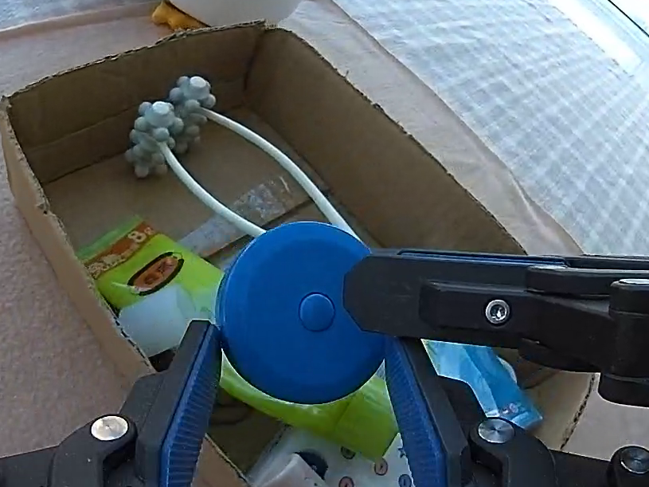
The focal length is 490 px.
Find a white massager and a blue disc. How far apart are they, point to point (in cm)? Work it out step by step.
White massager: pixel (173, 132), depth ≈ 22.7 cm
Blue disc: pixel (301, 312), depth ≈ 11.9 cm
Difference in the image plane ≈ 8.6 cm
Depth difference = 22.7 - 11.9 = 10.8 cm
Straight-line distance = √(difference in the image plane² + depth difference²) = √(8.6² + 10.8²) = 13.8 cm
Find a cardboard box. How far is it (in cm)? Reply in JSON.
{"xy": [26, 180], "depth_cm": 16.2}
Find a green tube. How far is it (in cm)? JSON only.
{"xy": [158, 272], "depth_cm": 19.9}
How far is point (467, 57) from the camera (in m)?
0.500
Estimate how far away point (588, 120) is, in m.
0.543
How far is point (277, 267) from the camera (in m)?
0.122
